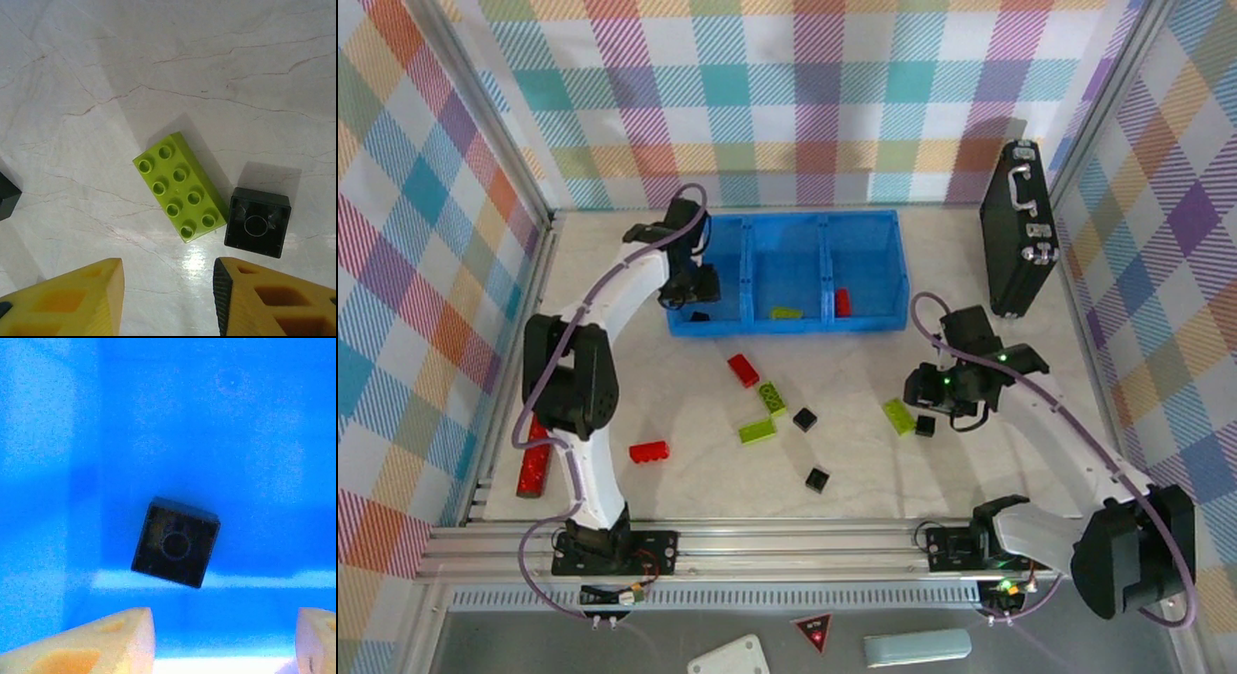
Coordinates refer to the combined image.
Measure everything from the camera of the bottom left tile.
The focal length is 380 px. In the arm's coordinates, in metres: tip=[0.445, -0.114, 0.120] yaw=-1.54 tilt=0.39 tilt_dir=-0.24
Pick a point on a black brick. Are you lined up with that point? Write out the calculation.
Black brick: pixel (175, 543)
Going straight down, the gripper lands at: (205, 553)
Offset right in the picture ≈ -0.013 m
Offset up in the picture ≈ 0.004 m
Picture right, in the arm's axes = (cos(yaw), sin(yaw)) = (cos(-1.54), sin(-1.54)) = (0.031, -1.000)
Picture up, in the arm's axes = (-sin(yaw), cos(yaw)) = (1.000, 0.031)
Move = offset right * picture right + offset up * picture up = -0.013 * (0.031, -1.000) + 0.004 * (1.000, 0.031) = (0.004, 0.013) m
Target = tip + move = (0.445, -0.114) + (0.004, 0.013) = (0.449, -0.101) m
Distance to move = sqrt(0.004^2 + 0.013^2) = 0.014 m
Lined up (within 0.02 m)? 0.014 < 0.02, so yes
